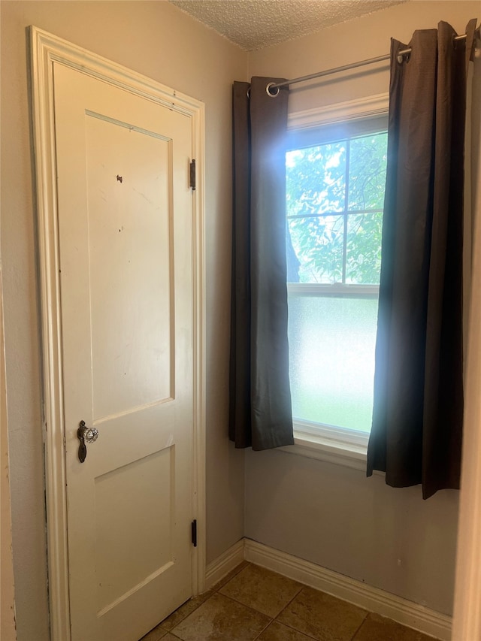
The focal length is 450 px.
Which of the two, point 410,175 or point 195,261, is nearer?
point 410,175

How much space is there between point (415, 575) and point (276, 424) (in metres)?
0.84

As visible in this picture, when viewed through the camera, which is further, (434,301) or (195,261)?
(195,261)

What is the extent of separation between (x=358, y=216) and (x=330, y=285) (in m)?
0.33

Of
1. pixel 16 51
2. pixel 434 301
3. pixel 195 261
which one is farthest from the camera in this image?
pixel 195 261

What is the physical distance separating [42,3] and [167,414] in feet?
4.77

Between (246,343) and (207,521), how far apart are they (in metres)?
0.87

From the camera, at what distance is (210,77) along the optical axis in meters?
1.96

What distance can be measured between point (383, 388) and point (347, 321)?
40cm

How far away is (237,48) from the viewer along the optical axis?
209 centimetres

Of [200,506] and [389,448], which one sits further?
[200,506]

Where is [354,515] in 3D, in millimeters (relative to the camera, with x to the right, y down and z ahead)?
(510, 872, 2021)

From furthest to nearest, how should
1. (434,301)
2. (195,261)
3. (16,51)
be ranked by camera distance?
1. (195,261)
2. (434,301)
3. (16,51)

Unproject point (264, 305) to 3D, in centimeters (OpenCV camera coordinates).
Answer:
(11, -7, 204)

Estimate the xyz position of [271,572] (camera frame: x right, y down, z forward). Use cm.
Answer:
(16, 126, 226)

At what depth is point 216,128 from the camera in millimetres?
2010

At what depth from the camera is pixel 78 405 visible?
150cm

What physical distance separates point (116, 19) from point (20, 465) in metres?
1.50

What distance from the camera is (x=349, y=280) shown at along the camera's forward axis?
202 cm

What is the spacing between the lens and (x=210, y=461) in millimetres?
2131

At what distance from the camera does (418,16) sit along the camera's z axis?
5.60 ft

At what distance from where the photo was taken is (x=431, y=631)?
1.84 meters

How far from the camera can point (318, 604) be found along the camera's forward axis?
203 cm
